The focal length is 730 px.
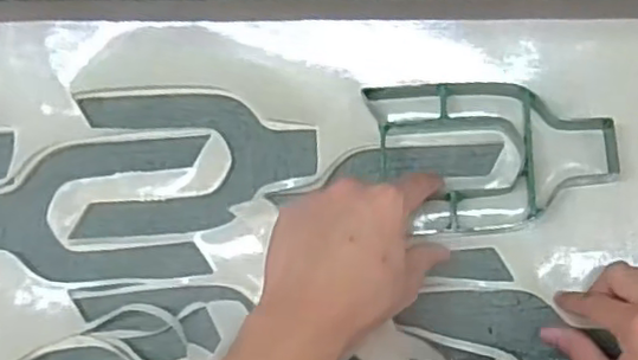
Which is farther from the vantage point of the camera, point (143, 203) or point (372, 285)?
point (143, 203)

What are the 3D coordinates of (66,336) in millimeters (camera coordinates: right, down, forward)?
(-169, 109, 564)

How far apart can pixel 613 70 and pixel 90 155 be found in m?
0.401

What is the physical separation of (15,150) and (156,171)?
10.7cm

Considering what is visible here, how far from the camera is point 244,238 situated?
21.82 inches

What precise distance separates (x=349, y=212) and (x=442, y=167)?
13.9cm

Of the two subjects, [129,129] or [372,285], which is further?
[129,129]

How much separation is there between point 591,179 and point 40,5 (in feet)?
1.331

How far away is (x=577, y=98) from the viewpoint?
0.532 metres

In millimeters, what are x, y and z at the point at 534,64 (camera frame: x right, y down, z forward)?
(168, -90, 543)

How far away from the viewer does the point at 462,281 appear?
1.678 ft

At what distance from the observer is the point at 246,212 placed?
1.791 feet

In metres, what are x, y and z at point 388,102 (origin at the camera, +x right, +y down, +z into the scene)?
(0.054, -0.058, 0.540)

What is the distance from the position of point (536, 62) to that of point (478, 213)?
0.422ft

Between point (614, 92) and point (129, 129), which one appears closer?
point (614, 92)

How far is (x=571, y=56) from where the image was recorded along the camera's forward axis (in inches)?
21.16

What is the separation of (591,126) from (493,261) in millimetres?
126

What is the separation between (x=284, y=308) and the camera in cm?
41.4

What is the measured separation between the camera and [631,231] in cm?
50.4

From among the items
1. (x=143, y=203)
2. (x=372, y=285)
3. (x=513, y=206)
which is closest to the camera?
(x=372, y=285)

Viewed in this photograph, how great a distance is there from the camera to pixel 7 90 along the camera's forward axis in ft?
1.991

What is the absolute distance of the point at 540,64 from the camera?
542 millimetres

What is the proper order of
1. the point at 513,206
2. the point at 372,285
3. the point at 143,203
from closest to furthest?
the point at 372,285 → the point at 513,206 → the point at 143,203
